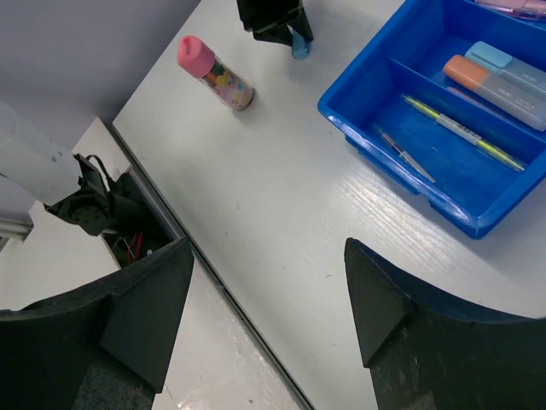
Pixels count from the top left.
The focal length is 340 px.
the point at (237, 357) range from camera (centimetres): 40.3
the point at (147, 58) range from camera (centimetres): 69.1
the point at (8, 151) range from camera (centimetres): 35.1
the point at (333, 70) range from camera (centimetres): 45.1
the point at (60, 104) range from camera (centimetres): 64.9
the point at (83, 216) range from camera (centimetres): 45.7
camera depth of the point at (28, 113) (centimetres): 62.6
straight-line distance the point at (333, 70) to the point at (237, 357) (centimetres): 38.8
